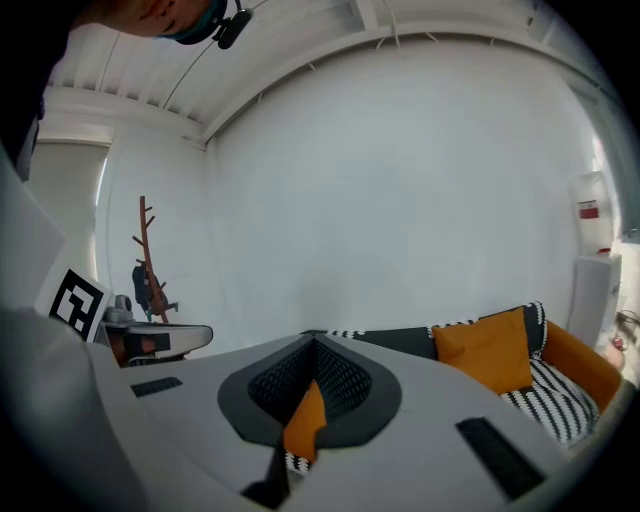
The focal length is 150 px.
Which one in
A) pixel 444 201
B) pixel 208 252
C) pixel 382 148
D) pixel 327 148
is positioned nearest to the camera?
pixel 444 201

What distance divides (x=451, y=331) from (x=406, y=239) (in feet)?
1.638

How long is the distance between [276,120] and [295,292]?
54.77 inches

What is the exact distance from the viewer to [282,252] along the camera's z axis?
1.021m

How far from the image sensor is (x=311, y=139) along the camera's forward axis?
870 millimetres

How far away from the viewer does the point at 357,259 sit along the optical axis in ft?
2.659

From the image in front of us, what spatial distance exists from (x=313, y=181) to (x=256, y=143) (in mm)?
747

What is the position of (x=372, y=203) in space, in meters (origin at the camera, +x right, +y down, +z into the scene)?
(0.282, -0.286, 0.753)

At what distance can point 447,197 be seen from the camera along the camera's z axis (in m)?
0.586

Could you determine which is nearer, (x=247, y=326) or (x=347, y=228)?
(x=347, y=228)

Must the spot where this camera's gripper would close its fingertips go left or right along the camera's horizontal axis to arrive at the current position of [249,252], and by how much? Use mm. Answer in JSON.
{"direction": "left", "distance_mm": 558}

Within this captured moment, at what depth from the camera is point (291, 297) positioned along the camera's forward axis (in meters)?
1.017

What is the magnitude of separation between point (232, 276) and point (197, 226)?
0.535m

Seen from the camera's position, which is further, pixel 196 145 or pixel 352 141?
pixel 196 145

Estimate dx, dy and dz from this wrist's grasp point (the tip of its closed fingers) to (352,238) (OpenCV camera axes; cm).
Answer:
(18.9, -15.6, 70.8)

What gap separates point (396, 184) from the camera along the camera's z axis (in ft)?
2.266

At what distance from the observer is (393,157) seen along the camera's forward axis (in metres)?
0.679

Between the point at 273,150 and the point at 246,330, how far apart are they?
5.195 ft

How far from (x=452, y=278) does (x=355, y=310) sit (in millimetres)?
545

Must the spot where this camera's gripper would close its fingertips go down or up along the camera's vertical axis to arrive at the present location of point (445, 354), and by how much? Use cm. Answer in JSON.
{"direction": "down", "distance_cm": 37.6}

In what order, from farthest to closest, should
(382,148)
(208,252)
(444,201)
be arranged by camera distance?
(208,252) > (382,148) > (444,201)

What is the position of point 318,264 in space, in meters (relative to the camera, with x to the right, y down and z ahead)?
(-0.005, 0.044, 0.914)

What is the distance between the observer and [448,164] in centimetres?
56.0

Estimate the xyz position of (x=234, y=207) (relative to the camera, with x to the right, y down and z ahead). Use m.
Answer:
(-0.754, -0.443, 1.205)

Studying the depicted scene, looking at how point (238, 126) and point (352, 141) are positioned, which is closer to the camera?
point (352, 141)

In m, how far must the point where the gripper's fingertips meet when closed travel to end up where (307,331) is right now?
0.988

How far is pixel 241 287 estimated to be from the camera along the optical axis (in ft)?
4.048
